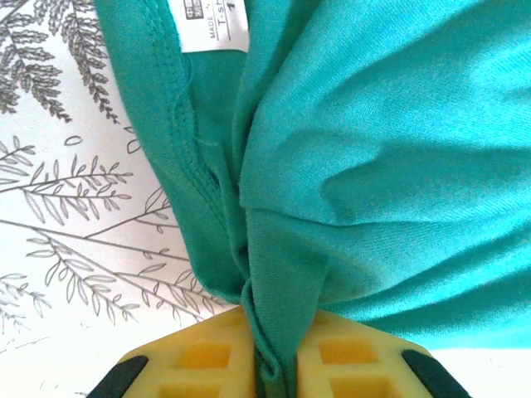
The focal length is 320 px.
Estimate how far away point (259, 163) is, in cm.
8.0
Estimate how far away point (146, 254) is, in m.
0.097
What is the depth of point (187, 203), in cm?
8.9
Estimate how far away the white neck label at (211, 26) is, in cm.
8.2
